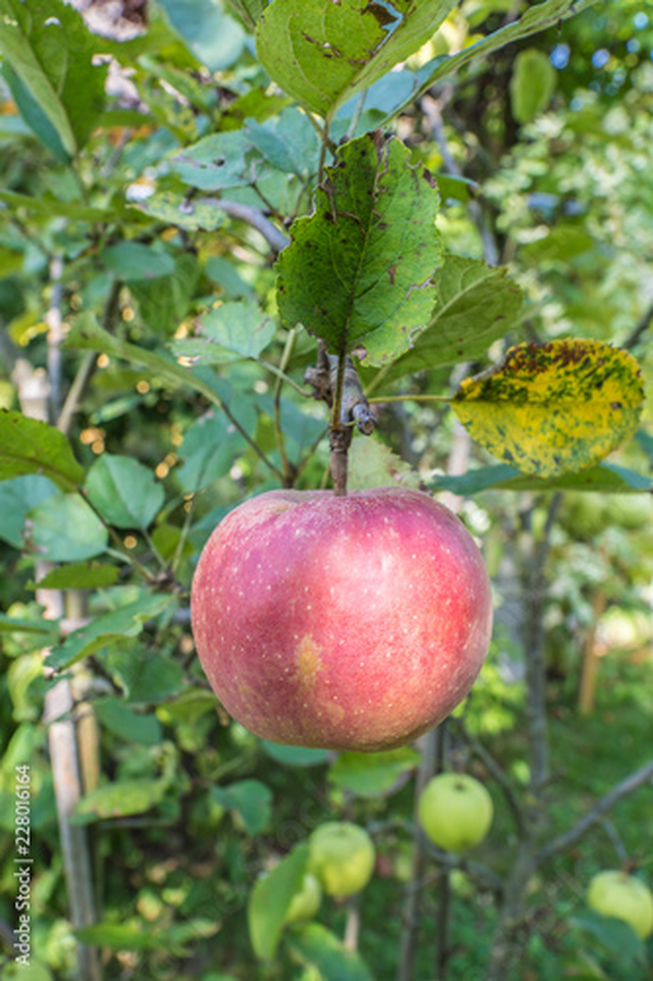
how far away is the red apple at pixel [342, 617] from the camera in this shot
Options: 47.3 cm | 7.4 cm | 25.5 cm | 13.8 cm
25.5 cm
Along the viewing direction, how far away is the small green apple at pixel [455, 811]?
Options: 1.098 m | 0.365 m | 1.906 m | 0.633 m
0.633 m
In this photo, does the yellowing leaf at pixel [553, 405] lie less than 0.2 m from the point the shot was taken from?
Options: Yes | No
No
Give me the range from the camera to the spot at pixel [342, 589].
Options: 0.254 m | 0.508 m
0.254 m
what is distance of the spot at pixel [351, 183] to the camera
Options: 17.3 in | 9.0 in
9.0 in
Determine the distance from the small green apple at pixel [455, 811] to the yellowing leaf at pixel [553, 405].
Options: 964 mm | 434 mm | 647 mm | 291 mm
434 mm
